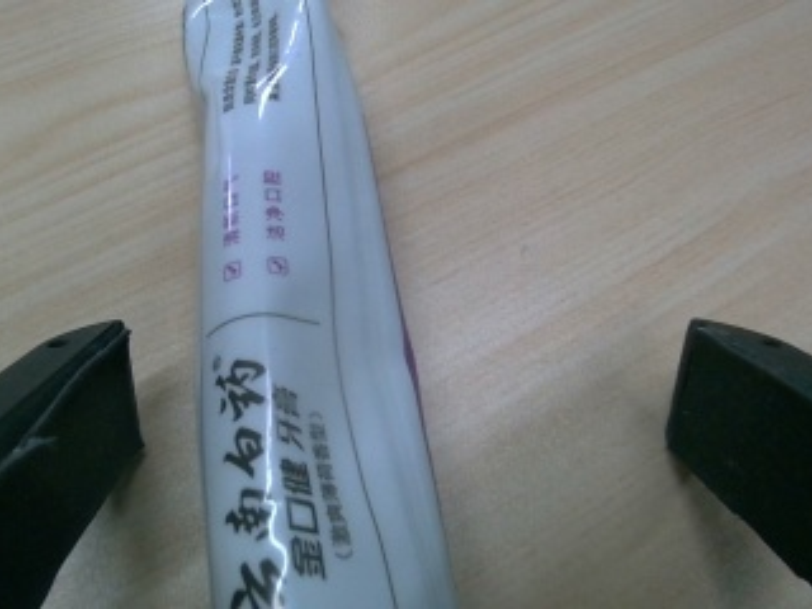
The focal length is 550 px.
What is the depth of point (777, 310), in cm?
11.6
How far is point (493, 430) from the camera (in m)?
0.10
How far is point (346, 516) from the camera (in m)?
0.07
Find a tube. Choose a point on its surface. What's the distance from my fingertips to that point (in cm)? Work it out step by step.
Where the fingertips would meet: at (394, 341), depth ≈ 11.4 cm
Tube: at (323, 513), depth ≈ 6.7 cm
Ahead = object depth - fingertip depth = 6.7 - 11.4 = -4.7 cm
Right of the fingertips ≈ -1.3 cm
Down from the fingertips ≈ 1.8 cm
Distance = √(ahead² + right² + down²) = √((-4.7)² + (-1.3)² + 1.8²) = 5.2 cm
